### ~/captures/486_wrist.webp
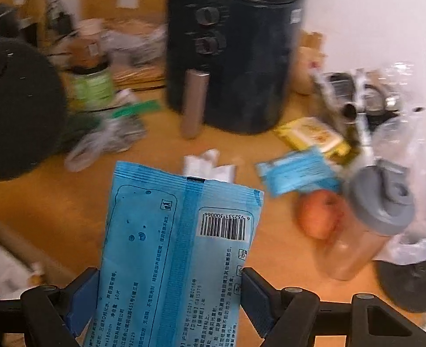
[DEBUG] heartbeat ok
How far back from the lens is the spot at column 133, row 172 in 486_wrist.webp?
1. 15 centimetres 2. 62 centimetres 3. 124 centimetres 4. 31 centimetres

1. 15 centimetres

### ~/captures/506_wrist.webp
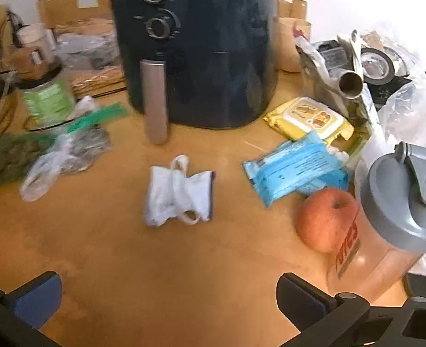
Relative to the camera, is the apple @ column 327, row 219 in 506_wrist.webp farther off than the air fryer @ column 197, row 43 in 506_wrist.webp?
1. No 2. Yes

1. No

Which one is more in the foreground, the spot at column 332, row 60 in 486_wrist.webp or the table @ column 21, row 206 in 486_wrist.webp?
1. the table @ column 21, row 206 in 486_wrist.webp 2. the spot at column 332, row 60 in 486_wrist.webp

1. the table @ column 21, row 206 in 486_wrist.webp

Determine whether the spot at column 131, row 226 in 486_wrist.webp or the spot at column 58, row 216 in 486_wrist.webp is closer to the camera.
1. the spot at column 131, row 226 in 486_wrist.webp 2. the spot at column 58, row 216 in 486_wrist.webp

1. the spot at column 131, row 226 in 486_wrist.webp

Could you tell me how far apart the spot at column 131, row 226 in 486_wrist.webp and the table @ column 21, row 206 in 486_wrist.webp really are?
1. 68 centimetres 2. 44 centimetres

2. 44 centimetres

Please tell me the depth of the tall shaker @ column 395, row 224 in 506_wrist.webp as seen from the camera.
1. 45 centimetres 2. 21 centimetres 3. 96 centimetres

2. 21 centimetres

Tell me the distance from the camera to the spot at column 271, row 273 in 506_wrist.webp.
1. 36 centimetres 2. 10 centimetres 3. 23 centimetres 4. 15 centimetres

1. 36 centimetres

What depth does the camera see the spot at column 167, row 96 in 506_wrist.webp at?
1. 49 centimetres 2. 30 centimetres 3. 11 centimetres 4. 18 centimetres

1. 49 centimetres

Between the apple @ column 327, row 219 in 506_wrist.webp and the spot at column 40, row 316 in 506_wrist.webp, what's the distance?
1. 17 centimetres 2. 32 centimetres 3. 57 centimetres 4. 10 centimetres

2. 32 centimetres

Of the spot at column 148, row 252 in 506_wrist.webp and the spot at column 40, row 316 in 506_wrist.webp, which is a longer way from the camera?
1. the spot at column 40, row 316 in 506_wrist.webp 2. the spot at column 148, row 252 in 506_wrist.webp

2. the spot at column 148, row 252 in 506_wrist.webp

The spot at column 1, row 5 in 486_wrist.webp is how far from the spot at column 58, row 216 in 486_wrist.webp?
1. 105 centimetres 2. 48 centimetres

2. 48 centimetres

